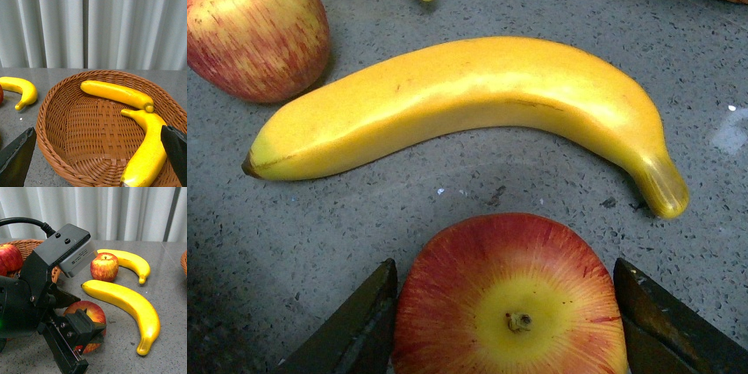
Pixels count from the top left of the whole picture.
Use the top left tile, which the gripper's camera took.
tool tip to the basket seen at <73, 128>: 0.222m.
